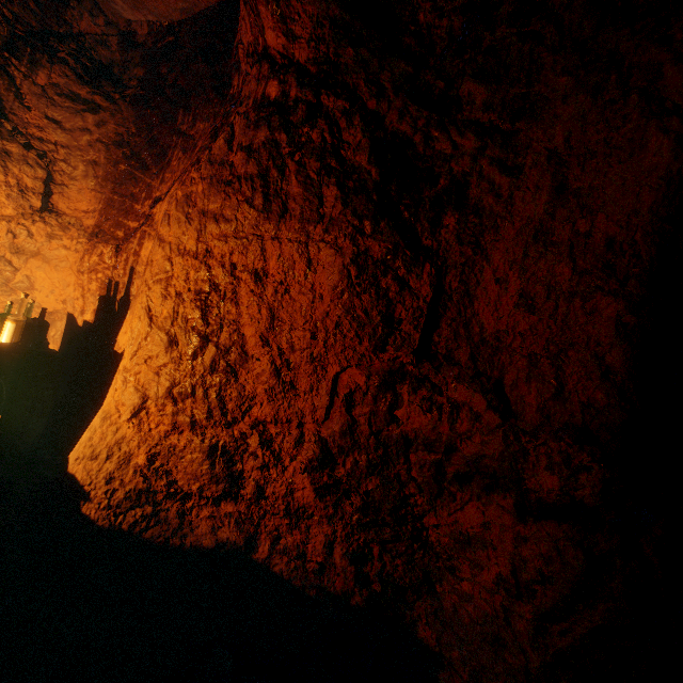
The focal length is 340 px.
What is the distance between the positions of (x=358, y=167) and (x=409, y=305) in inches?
33.3

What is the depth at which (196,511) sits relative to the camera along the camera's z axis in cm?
233

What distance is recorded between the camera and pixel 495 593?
1.67 metres

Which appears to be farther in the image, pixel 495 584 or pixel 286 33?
pixel 286 33

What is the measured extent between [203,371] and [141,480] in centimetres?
85

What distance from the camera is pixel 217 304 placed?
7.98 ft

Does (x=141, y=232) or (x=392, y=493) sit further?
(x=141, y=232)

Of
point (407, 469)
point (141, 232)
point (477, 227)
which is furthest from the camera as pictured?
point (141, 232)

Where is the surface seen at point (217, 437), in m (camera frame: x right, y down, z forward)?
(-0.86, 0.66, 2.37)

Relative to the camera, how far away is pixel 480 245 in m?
1.66

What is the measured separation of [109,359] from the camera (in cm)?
346

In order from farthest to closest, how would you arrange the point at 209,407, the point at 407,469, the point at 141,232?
the point at 141,232 > the point at 209,407 > the point at 407,469

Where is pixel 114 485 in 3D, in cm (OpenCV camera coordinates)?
(-157, 99, 236)

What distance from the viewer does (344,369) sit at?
2031 millimetres

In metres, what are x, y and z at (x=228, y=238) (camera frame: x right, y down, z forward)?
(-0.80, -0.73, 2.42)

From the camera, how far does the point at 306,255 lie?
2.11m

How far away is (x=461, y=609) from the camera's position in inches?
72.6

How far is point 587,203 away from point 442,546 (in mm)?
1818

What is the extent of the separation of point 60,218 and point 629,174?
4.94 m

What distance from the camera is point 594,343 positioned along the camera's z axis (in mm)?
1274

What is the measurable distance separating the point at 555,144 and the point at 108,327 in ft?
13.2

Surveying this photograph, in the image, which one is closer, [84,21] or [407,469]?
[407,469]

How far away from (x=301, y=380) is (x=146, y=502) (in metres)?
1.38
